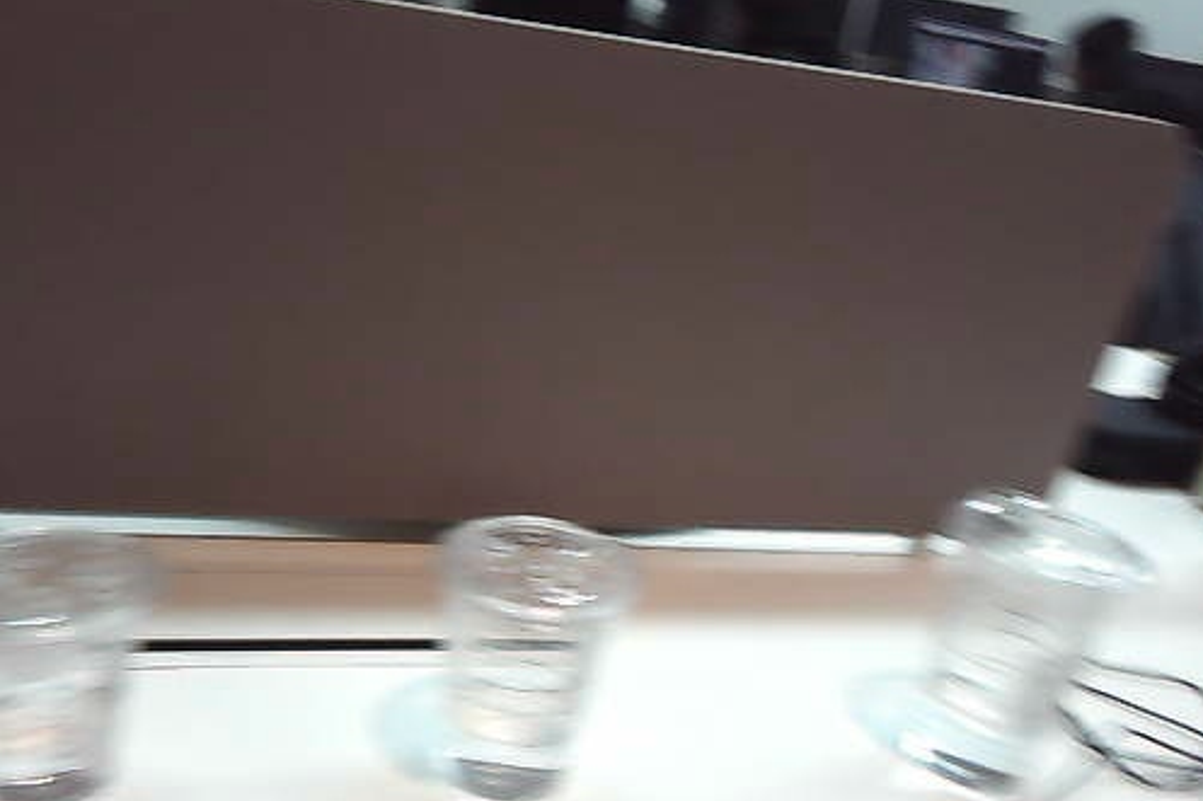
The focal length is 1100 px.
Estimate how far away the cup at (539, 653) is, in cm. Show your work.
Physical span ≈ 13.5 cm
Opposite edges: (539, 519), (539, 797)
Apparent span = 797 − 519 = 278 px
Distance = focal length × physical span / apparent span = 1100 × 13.5 / 278 = 53.4 cm
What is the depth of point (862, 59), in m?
3.687
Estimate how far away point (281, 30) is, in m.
0.590
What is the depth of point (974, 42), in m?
3.791
